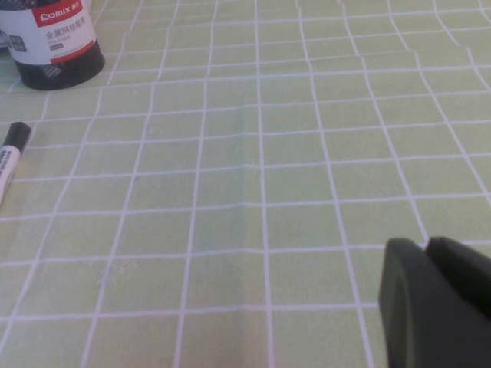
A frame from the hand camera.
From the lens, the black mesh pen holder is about 422 mm away.
